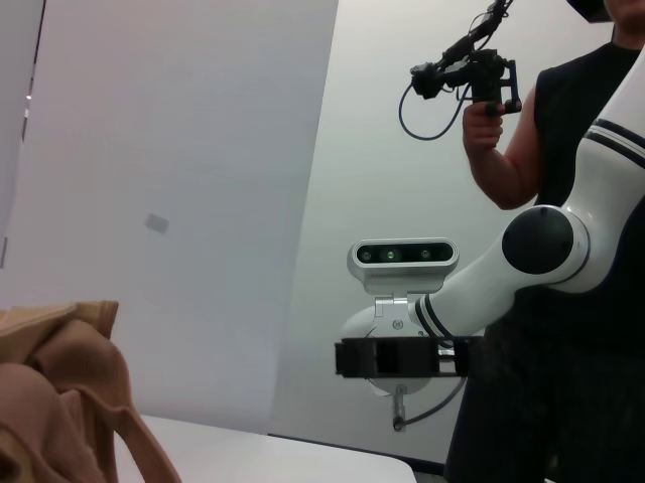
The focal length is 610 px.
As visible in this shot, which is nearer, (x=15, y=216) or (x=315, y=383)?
(x=15, y=216)

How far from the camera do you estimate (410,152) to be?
7.390 ft

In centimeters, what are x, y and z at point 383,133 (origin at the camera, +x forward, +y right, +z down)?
(223.9, 24.7, -40.6)

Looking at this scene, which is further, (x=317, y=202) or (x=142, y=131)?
(x=317, y=202)

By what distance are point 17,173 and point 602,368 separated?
1006 mm

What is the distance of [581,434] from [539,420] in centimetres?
8.6

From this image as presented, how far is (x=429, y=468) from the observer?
2529 mm

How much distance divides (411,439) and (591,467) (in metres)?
1.437

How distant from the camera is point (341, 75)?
7.296ft

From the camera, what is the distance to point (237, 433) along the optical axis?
83.1cm

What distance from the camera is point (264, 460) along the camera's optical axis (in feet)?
2.470

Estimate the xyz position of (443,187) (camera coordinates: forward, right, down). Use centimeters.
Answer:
(227.0, 47.3, -21.0)

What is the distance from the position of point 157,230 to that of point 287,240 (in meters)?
0.182

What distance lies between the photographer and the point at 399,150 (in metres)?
2.247

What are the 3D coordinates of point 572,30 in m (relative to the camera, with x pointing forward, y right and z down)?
(2.384, 0.988, -0.824)

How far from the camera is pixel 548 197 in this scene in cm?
120.7

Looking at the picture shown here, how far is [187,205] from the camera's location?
0.865 meters

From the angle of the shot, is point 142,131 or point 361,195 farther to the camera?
point 361,195

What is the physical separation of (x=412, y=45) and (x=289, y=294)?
1.642 m

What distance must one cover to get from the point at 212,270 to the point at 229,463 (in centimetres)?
26.3

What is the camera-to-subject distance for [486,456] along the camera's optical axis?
50.27 inches
